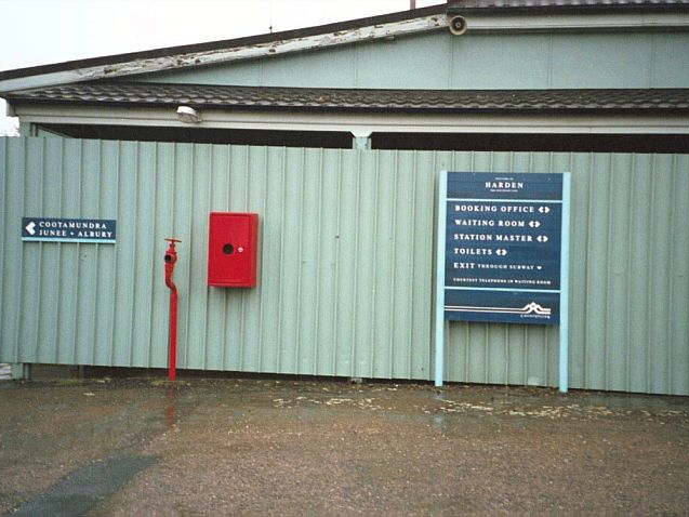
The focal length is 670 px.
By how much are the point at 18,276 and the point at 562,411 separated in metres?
6.18

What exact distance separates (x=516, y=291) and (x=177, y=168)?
4077mm

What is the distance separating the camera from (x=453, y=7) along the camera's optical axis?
1009cm

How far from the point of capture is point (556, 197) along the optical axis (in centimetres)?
725

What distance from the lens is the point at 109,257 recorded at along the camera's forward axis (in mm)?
7818

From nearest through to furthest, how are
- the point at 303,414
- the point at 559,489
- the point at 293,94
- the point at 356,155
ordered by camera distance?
1. the point at 559,489
2. the point at 303,414
3. the point at 356,155
4. the point at 293,94

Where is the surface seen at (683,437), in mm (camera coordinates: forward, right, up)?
(5858, 2954, -1562)

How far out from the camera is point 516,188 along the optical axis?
729 cm

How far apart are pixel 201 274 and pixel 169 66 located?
386cm

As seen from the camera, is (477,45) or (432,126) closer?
(432,126)

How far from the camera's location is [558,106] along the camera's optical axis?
312 inches

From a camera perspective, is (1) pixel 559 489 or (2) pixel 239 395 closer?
(1) pixel 559 489

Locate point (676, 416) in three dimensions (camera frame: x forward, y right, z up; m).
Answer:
(6.58, 3.25, -1.55)

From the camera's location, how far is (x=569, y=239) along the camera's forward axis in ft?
24.1

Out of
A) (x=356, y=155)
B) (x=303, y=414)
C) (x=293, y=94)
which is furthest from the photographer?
(x=293, y=94)

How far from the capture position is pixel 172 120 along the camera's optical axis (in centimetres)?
848

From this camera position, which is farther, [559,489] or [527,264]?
[527,264]

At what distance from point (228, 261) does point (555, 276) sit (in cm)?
357

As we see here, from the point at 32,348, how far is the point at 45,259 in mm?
1059

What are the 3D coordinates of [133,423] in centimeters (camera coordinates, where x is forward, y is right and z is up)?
(607, -191, -149)

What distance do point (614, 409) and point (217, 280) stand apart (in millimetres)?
4395

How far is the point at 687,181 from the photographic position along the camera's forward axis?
727 cm

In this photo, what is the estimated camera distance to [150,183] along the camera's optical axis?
25.5 feet
